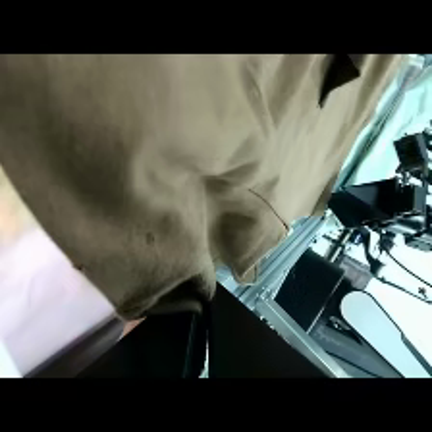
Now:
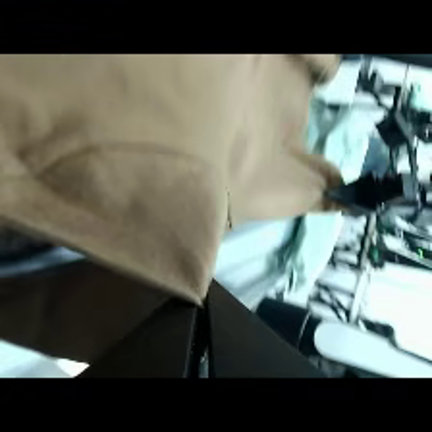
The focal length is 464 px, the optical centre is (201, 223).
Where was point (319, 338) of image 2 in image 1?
[345, 306]
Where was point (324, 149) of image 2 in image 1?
[402, 103]
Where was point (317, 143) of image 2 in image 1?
[396, 97]
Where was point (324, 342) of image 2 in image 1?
[349, 310]
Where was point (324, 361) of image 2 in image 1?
[344, 327]
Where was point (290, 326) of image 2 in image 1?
[322, 289]
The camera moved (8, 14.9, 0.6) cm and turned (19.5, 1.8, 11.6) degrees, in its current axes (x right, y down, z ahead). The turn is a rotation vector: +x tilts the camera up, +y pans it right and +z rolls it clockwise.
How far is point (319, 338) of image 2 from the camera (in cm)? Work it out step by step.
Match in image 1: (345, 306)
Lens distortion: small
Corrected for the turn = (345, 306) rotated by (-19.5, -1.8, -11.6) degrees = (377, 449)
Disparity in y = 449 − 338 = 111 px
Pixels from centre = 449 − 223 = 226 px
Depth = (focal length × move down − pixels from centre × move ahead) ÷ disparity = (464 × 14.9 − 226 × 0.6) ÷ 111 = (6913.6 − 135.6) ÷ 111 = 6778 ÷ 111 = 61.1 cm
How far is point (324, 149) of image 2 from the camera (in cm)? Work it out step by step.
Match in image 1: (402, 103)
Lens distortion: small
Corrected for the turn = (402, 103) rotated by (-19.5, -1.8, -11.6) degrees = (366, 229)
Disparity in y = 229 − 149 = 80 px
Pixels from centre = 229 − 223 = 6 px
Depth = (focal length × move down − pixels from centre × move ahead) ÷ disparity = (464 × 14.9 − 6 × 0.6) ÷ 80 = (6913.6 − 3.6) ÷ 80 = 6910 ÷ 80 = 86.4 cm
